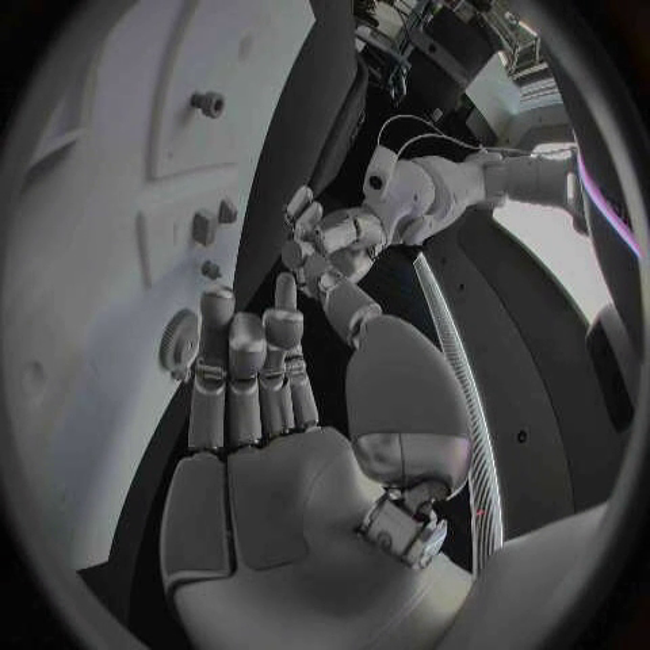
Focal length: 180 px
Give me the depth of the spot at (x=221, y=137). (Unit: centimeters)
Answer: 10.3 cm.
Between the spot at (x=187, y=348) and the spot at (x=434, y=272), which is nearer the lens?
Answer: The spot at (x=187, y=348), I think.
Find the depth of the spot at (x=280, y=194). (Unit: centimeters)
Answer: Looks like 35.2 cm.
From the camera, how far is the spot at (x=268, y=182) in centimeters?
Answer: Maybe 25.8 cm.
If you measured from the camera, would the spot at (x=171, y=427) or the spot at (x=255, y=272) be closer?
Answer: Closer: the spot at (x=171, y=427)
